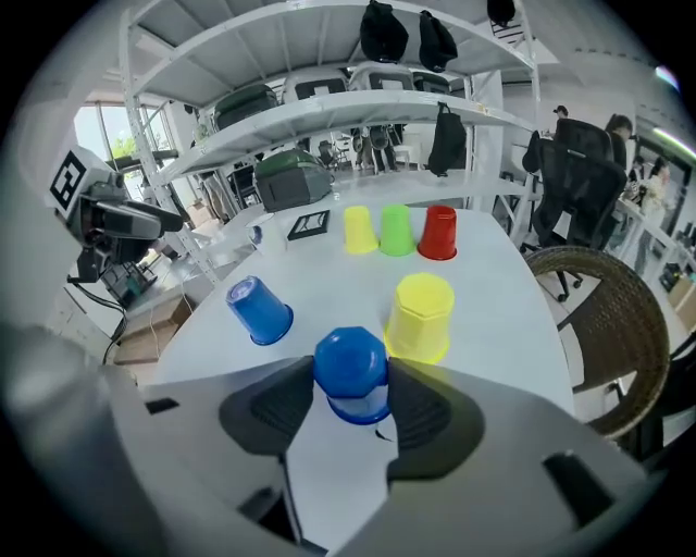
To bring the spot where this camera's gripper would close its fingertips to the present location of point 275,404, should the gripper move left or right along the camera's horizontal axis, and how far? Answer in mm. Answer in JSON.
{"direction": "left", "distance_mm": 27}

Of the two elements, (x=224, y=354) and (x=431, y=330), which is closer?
(x=431, y=330)

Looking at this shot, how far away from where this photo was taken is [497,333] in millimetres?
152

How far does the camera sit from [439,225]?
0.234 metres

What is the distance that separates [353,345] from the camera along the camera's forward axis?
0.098 metres

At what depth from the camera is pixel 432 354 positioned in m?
0.139

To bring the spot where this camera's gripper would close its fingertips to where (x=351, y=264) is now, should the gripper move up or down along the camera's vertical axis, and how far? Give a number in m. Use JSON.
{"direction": "up", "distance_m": 0.079}

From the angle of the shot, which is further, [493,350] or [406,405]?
[493,350]

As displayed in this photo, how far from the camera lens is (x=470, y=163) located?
111.0 centimetres

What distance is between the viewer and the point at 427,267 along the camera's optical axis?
258 mm

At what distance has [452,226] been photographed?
0.231 m

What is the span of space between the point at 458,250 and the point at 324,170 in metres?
0.680

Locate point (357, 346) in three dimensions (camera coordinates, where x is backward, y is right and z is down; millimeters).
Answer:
(-97, 3, 42)

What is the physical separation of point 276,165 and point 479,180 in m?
1.176

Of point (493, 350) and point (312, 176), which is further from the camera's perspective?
point (312, 176)

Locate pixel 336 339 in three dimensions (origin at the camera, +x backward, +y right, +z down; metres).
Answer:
(-0.101, -0.010, 0.039)

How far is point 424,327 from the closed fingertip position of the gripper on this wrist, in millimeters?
66

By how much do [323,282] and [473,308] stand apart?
231 mm

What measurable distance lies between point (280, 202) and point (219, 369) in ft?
2.349

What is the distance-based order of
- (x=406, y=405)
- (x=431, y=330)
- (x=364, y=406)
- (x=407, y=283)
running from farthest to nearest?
(x=407, y=283) → (x=431, y=330) → (x=364, y=406) → (x=406, y=405)

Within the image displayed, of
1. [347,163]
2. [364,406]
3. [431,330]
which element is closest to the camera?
[364,406]

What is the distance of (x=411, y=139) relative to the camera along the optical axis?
2.649 metres

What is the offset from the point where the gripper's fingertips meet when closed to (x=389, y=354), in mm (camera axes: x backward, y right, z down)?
(-61, 48, 29)

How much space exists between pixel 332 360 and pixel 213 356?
9.32 inches

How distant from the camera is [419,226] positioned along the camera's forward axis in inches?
14.14

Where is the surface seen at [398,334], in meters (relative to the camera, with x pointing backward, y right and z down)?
(-0.144, 0.043, 0.051)

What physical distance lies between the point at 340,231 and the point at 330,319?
262 mm
